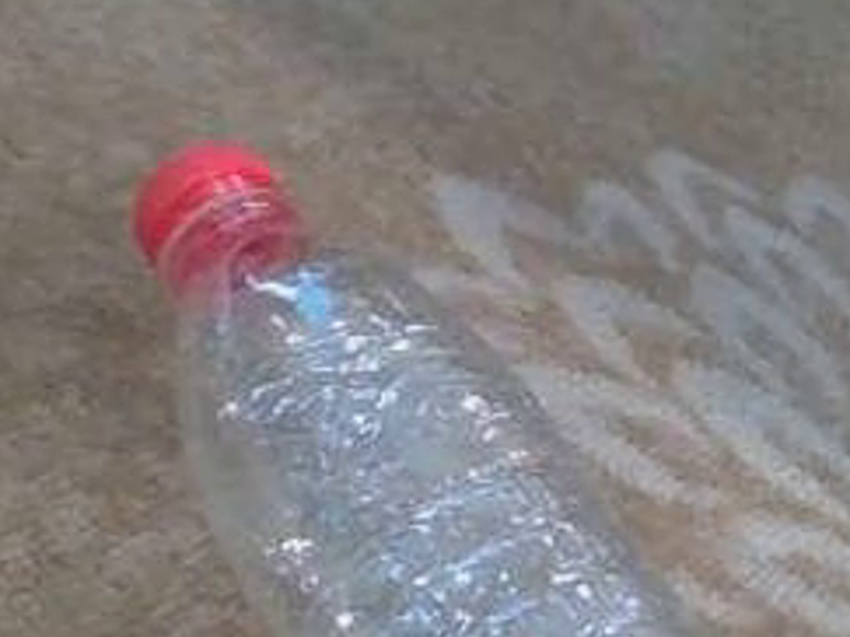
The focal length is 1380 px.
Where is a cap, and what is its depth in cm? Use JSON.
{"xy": [201, 173], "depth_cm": 27.9}
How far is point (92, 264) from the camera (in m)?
0.32
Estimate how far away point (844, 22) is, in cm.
63.8
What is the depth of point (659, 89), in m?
0.51
